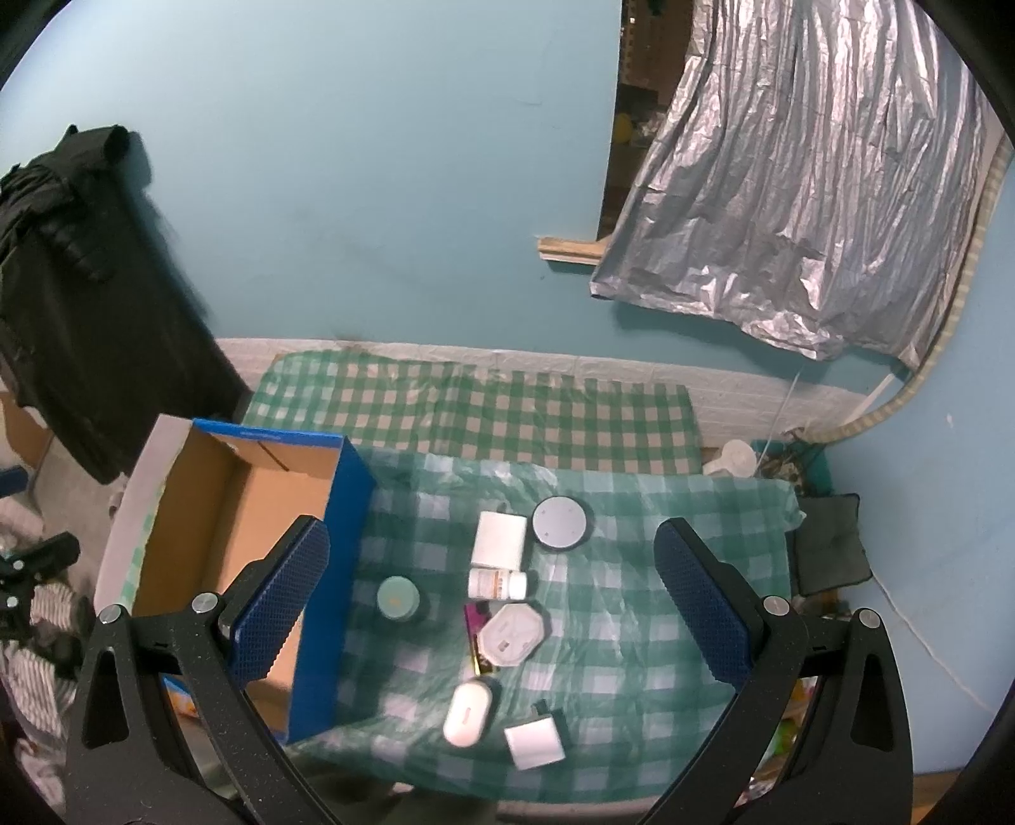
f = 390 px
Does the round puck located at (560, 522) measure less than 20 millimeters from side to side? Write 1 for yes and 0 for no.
0
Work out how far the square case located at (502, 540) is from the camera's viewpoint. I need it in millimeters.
It's about 386 millimeters away.
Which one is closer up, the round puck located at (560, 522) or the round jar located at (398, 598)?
The round jar is closer.
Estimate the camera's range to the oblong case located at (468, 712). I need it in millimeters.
Maybe 286 millimeters.
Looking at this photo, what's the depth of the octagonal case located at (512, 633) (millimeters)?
Estimated at 332 millimeters.
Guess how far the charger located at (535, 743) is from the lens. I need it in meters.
About 0.266 meters from the camera.
